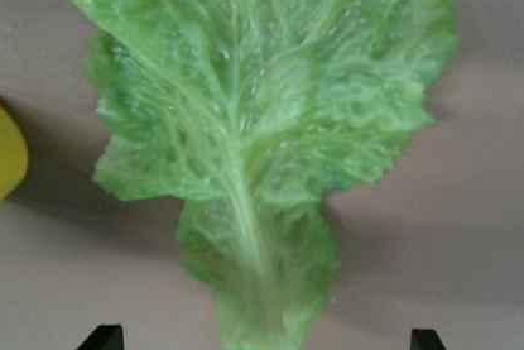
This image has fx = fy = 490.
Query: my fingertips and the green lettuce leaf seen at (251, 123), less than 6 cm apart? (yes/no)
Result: no
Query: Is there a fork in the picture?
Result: No, there is no fork in the picture.
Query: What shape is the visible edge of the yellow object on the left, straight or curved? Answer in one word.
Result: Curved
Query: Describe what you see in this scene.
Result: A large, frilly green leaf that looks like lettuce lies on a plain brownish surface. Part of a yellow object shows at the left edge, and two dark gripper tips poke in at the bottom.
